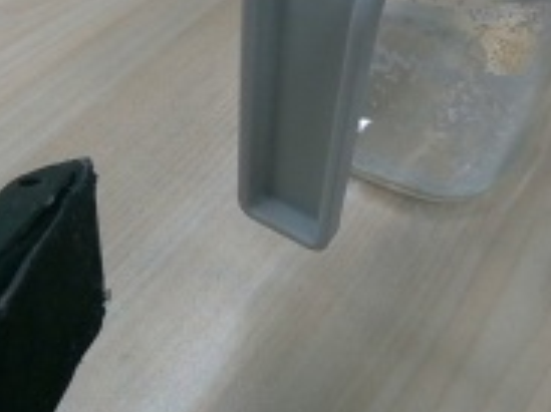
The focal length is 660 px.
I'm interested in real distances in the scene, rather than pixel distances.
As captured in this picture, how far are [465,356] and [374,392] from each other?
2.3 cm

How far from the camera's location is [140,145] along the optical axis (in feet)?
0.600

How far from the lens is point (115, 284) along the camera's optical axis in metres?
0.159

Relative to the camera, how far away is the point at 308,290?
6.23 inches

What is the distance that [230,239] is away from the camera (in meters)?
0.166

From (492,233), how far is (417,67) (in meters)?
0.053

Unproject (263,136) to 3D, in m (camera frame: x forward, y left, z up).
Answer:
(0.126, 0.002, 0.014)

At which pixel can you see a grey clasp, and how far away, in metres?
(320, 58), 0.108 metres

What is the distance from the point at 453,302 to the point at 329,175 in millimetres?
56

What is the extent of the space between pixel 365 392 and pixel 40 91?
0.127 meters

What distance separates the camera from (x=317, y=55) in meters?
0.108

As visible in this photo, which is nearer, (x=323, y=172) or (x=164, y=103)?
(x=323, y=172)

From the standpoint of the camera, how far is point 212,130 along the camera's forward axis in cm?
18.7

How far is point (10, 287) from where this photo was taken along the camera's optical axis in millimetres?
73

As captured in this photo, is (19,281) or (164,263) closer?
(19,281)

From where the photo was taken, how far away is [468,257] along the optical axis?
16.4cm

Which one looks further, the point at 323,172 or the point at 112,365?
the point at 112,365

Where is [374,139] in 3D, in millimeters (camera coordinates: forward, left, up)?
(161, -25, 17)
